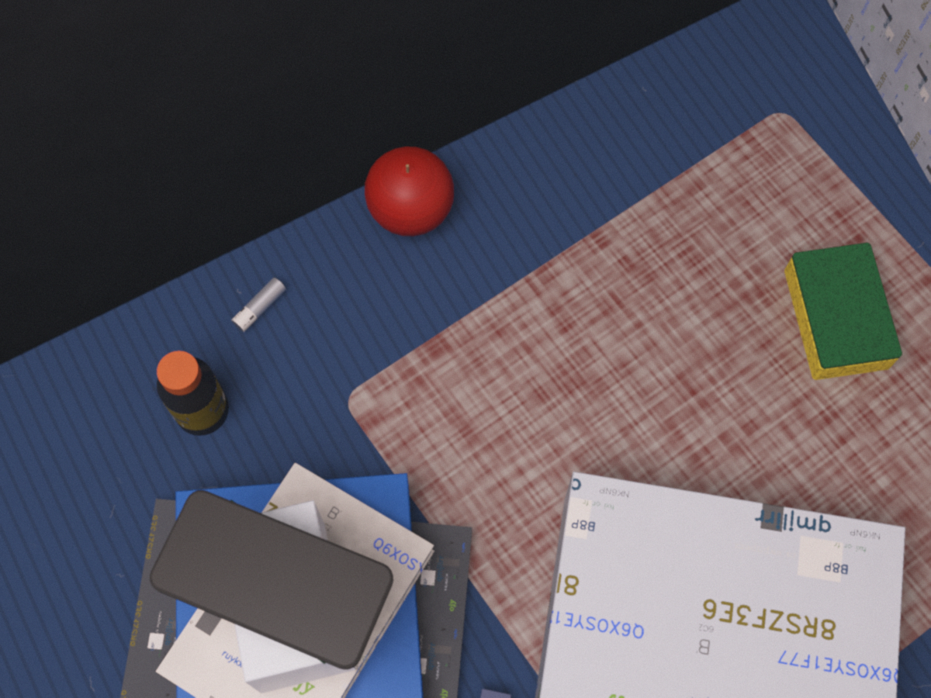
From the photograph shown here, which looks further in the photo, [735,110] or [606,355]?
[735,110]

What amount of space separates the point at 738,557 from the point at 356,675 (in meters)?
0.284

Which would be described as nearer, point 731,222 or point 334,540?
point 334,540

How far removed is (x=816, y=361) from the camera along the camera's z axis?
3.370 ft

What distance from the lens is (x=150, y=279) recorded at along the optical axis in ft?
4.680

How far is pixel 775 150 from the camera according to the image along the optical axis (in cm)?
112.0

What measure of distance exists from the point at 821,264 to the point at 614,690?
0.392 meters

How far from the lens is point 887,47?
110.1cm

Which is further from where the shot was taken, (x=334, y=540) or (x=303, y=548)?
(x=334, y=540)

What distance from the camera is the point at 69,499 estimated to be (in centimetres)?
100.9

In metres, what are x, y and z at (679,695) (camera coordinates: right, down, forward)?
(0.145, 0.236, 0.877)

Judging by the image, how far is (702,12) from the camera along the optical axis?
5.129ft

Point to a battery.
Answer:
(258,304)

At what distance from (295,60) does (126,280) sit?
0.344 m

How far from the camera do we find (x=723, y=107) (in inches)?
44.70

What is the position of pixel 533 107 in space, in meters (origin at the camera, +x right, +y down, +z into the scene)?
(0.060, -0.213, 1.135)

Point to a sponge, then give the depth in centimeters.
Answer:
(842, 311), 103.1 centimeters

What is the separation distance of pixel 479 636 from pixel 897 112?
57.8 centimetres

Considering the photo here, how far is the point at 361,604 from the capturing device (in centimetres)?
79.1
